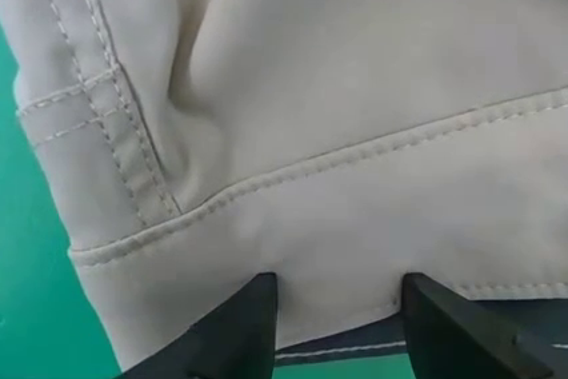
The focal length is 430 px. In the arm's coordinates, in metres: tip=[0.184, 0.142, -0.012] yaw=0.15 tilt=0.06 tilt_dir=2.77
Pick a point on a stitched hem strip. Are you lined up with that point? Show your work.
Stitched hem strip: at (338, 282)
Where the gripper would land: (344, 294)
Offset right in the picture ≈ -0.002 m
Offset up in the picture ≈ 0.003 m
Picture right, in the arm's axes = (cos(yaw), sin(yaw)) = (cos(0.15), sin(0.15)) = (0.989, 0.149)
Picture up, in the arm's axes = (-sin(yaw), cos(yaw)) = (-0.149, 0.989)
Move = offset right * picture right + offset up * picture up = -0.002 * (0.989, 0.149) + 0.003 * (-0.149, 0.989) = (-0.002, 0.003) m
Target = tip + move = (0.184, 0.142) + (-0.002, 0.003) = (0.182, 0.145) m
Distance to move = sqrt((-0.002)^2 + 0.003^2) = 0.004 m
Lined up (within 0.02 m)? 0.004 < 0.02, so yes
